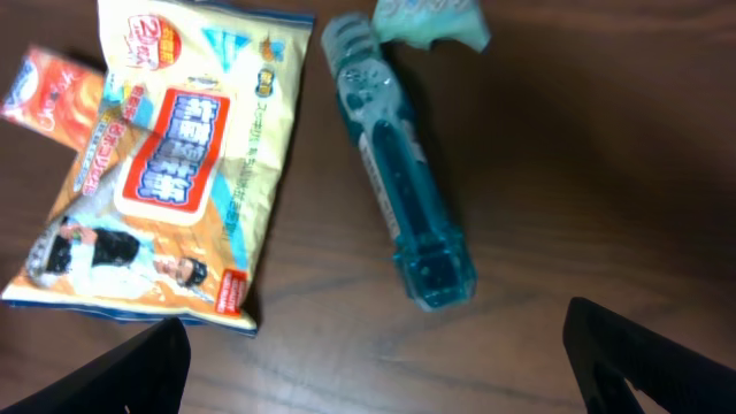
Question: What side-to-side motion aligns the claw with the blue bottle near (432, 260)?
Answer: Right: 3.2 cm

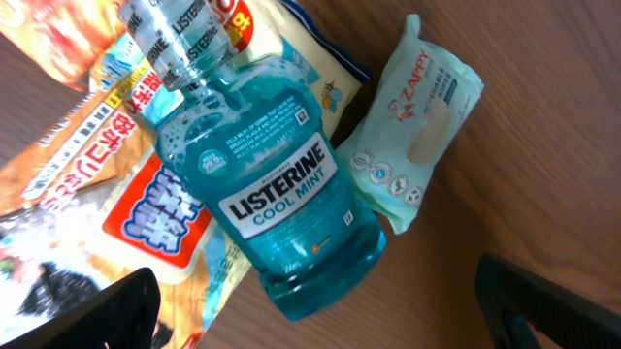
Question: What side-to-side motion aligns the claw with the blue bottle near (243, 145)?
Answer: Left: 2.4 cm

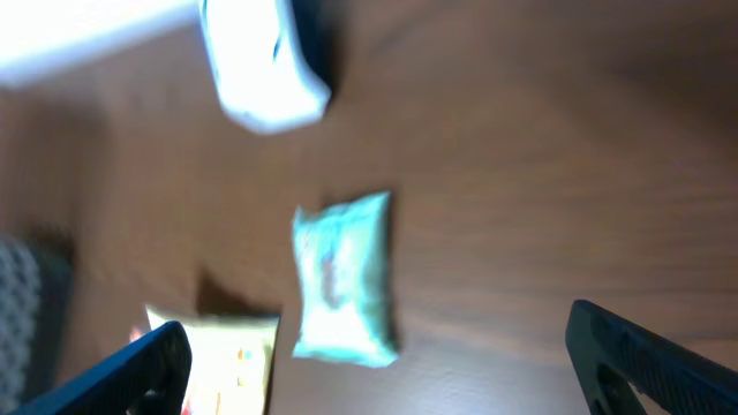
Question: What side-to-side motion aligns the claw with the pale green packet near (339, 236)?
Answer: Left: 2.2 cm

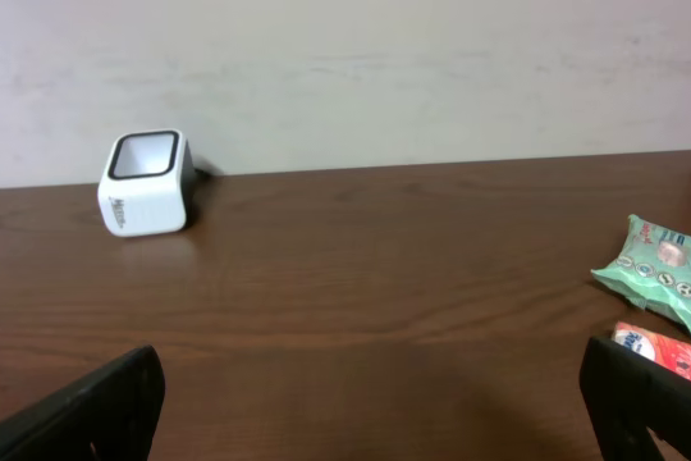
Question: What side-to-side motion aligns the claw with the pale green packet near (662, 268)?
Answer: Right: 24.5 cm

